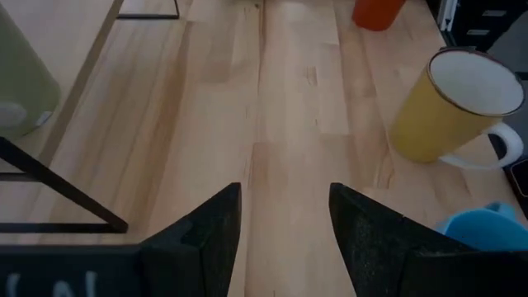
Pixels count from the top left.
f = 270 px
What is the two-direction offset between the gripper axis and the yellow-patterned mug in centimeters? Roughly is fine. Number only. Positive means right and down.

[19, -2]

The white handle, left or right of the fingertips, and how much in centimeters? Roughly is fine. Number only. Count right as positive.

22

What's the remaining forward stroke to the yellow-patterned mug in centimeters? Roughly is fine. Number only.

17

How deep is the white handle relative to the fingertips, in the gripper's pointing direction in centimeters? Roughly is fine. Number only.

15

